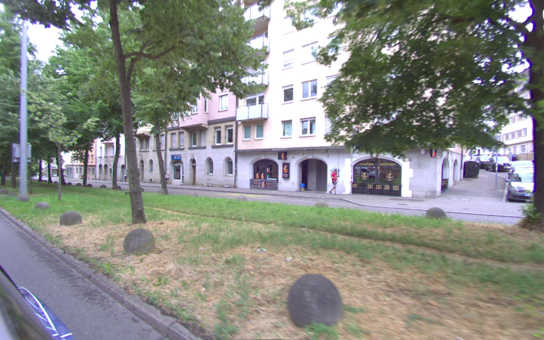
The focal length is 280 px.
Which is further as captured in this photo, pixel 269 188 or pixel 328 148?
pixel 269 188

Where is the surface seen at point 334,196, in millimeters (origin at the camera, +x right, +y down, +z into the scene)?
(4101, 1672, 17473)

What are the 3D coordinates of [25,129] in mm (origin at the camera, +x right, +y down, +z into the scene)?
(-12304, -1931, 14344)

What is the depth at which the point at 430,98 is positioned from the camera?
4800 millimetres

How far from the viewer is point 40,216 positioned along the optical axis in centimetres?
819

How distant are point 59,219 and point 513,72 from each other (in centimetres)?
993

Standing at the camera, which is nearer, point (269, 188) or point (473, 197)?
point (473, 197)

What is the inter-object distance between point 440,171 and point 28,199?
20.9 m

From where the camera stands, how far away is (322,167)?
76.6ft

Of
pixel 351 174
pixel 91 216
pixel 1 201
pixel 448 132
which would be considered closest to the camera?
pixel 448 132

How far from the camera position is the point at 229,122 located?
27520 millimetres

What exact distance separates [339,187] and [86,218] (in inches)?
610

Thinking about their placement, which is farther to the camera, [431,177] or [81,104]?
[81,104]

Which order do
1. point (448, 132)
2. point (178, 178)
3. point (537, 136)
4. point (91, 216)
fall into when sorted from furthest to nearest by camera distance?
point (178, 178) > point (91, 216) > point (537, 136) > point (448, 132)

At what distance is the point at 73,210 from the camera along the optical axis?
8.92m

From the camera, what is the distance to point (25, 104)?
564 inches

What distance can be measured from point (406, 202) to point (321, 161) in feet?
32.8

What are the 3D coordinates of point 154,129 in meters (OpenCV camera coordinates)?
(-15.32, -5.21, 38.23)

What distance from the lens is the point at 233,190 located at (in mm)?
23257

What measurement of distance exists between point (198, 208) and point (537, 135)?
8.66m

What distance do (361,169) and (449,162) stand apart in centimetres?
624

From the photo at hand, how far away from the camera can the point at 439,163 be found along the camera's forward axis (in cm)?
1599

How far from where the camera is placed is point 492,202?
1359 cm
